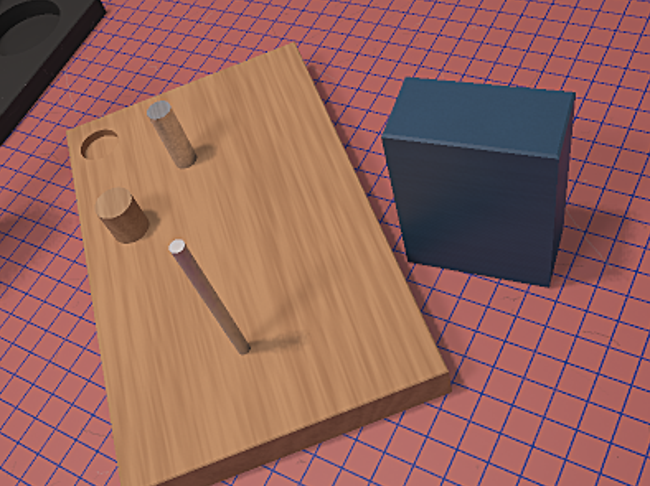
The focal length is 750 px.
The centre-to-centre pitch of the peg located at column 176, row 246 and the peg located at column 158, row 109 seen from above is 96 millimetres.
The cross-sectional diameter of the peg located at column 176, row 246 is 5 millimetres.
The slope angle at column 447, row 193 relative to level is 90°.
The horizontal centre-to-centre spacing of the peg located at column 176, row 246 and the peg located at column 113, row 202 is 77 millimetres.
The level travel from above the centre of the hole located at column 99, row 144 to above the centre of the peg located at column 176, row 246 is 129 millimetres.
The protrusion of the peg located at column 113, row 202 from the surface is 17 millimetres.
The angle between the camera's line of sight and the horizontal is 53°.
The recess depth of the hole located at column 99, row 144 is 4 millimetres.
